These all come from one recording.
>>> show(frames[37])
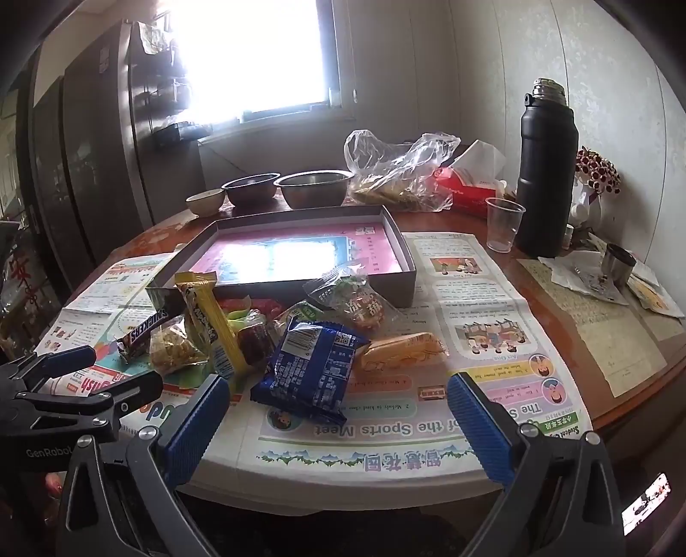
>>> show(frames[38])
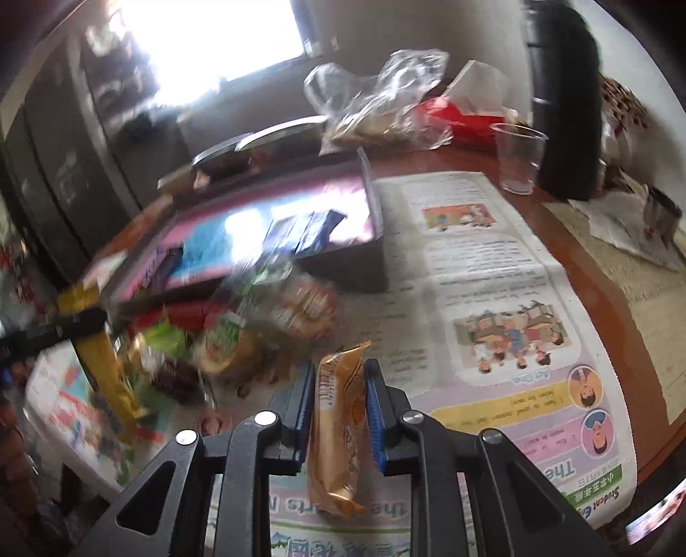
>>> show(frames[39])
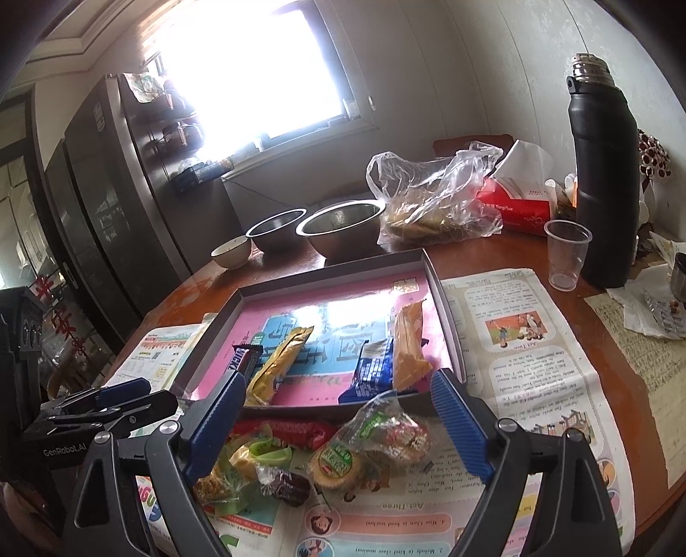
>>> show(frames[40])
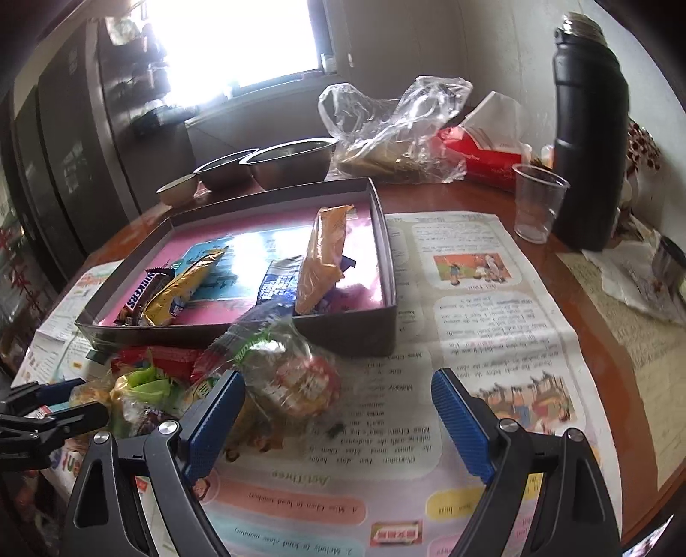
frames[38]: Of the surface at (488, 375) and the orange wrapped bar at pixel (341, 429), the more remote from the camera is the surface at (488, 375).
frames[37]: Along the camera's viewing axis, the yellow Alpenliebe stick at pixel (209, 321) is 0.184 m out.
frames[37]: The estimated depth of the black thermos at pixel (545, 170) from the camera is 0.266 m.
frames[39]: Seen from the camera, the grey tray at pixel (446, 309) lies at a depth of 0.245 m.
